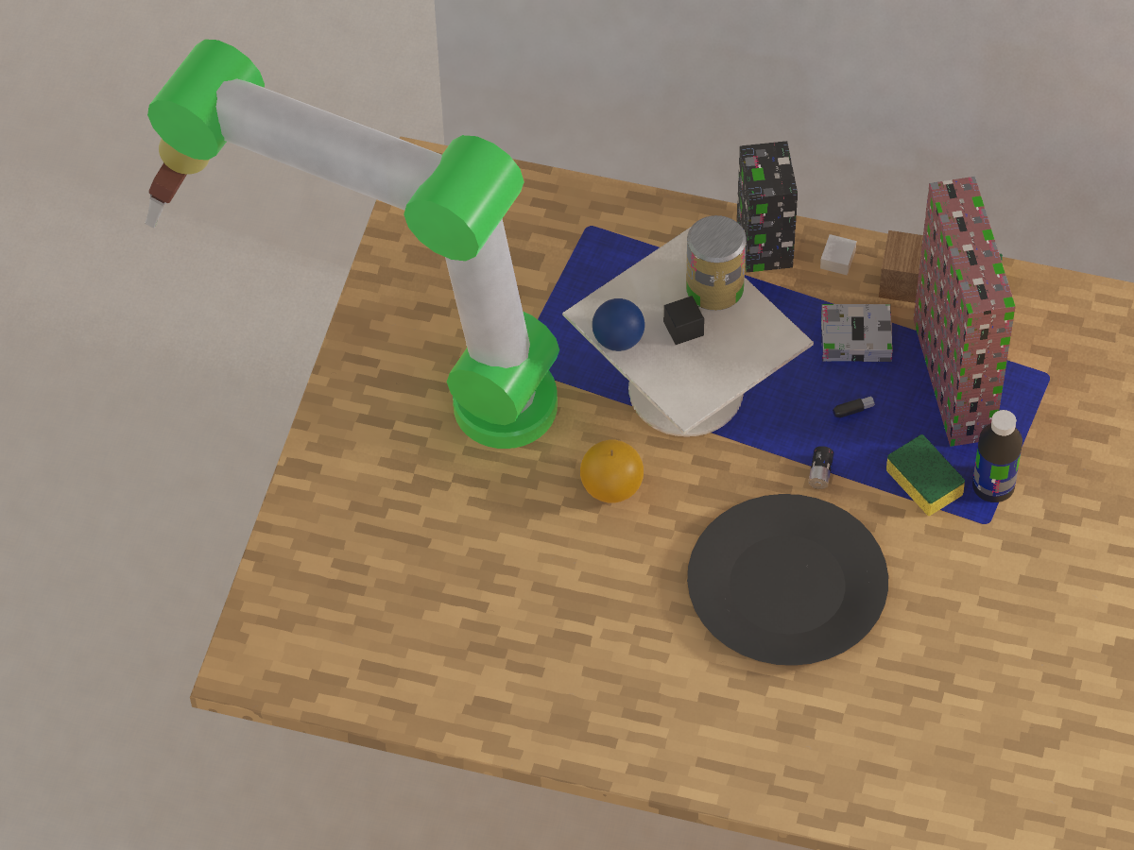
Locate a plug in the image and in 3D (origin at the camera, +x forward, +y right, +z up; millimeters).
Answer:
(852,407), at (4436, 370, 23)

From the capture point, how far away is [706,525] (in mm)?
4357

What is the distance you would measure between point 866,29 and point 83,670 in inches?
58.54

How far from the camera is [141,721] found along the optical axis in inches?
196.22

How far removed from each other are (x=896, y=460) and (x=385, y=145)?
0.776 metres

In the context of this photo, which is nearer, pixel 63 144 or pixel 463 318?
pixel 463 318

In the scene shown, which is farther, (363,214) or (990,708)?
(363,214)

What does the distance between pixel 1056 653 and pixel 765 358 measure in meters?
0.517

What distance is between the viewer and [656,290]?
4.390m

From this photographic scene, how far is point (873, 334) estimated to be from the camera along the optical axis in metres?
4.485

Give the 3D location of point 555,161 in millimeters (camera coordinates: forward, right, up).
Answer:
(5029, -17, 388)

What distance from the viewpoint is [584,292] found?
14.975 ft

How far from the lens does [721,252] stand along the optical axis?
168.69 inches

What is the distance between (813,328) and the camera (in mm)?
4526

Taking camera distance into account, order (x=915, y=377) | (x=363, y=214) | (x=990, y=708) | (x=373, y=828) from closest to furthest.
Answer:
(x=990, y=708)
(x=915, y=377)
(x=373, y=828)
(x=363, y=214)

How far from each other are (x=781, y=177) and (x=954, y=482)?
0.464 m

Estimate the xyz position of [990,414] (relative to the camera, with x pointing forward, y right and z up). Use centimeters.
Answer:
(436.9, 54.0, 1.4)

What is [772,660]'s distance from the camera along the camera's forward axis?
422.3 centimetres

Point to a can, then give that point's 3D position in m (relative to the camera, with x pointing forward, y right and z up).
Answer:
[715, 263], at (4.282, 0.186, 0.202)
